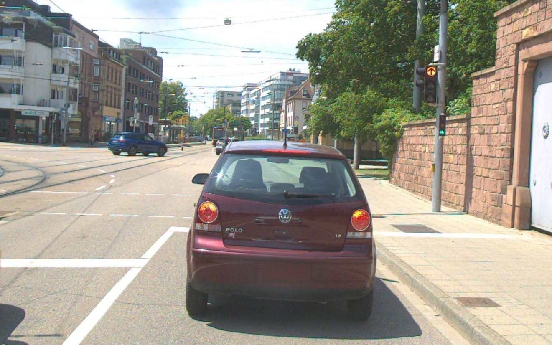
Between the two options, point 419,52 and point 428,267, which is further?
point 419,52

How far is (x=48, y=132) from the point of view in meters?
75.4

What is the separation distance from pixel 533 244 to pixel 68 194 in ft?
37.0

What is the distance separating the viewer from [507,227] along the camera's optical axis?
12.1 m

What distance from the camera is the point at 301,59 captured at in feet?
94.9

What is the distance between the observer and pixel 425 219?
13352mm

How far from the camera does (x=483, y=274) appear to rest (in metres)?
7.41

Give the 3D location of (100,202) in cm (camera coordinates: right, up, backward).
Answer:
(-386, -63, -1487)

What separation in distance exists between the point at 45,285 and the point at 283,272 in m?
2.72

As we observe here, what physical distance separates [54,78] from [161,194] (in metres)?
62.8

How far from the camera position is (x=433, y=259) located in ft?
27.7

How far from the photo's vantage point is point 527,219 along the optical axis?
12007 millimetres

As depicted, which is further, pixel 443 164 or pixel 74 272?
pixel 443 164

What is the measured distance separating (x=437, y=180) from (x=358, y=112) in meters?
24.3

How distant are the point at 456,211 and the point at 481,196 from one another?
3.52 feet

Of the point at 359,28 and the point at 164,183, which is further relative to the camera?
the point at 359,28

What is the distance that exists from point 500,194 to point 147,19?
33.3m

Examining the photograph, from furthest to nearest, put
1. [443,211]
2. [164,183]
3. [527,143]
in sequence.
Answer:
[164,183] > [443,211] > [527,143]

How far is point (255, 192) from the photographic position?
572cm

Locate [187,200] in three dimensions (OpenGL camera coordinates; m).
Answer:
(-2.07, -0.62, -15.84)

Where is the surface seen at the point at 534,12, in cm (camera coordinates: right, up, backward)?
(447, 263, -1153)

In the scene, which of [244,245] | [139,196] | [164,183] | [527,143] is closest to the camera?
[244,245]

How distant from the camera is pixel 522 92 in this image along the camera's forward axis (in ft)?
39.9
